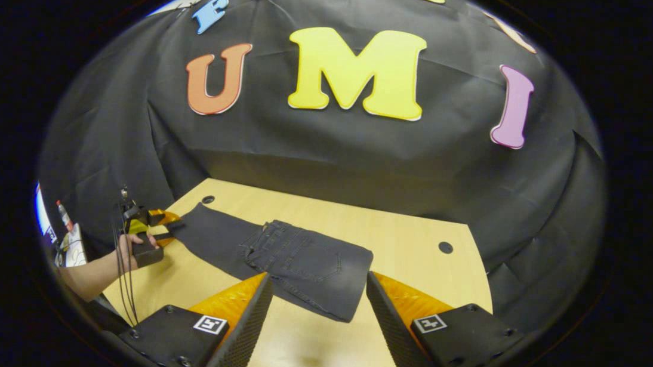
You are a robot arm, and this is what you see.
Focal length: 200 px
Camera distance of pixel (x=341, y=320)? 292 millimeters
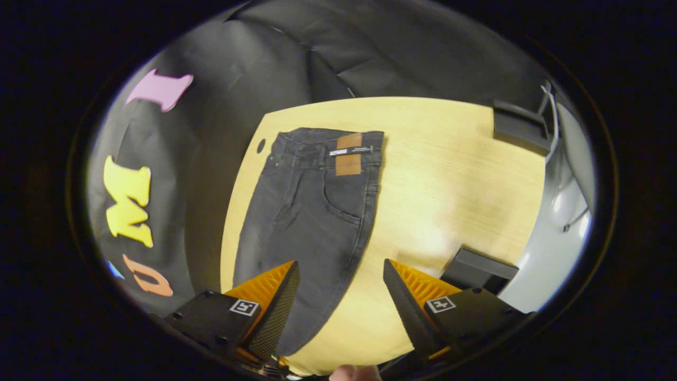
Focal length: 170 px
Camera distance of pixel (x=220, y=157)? 490 millimeters
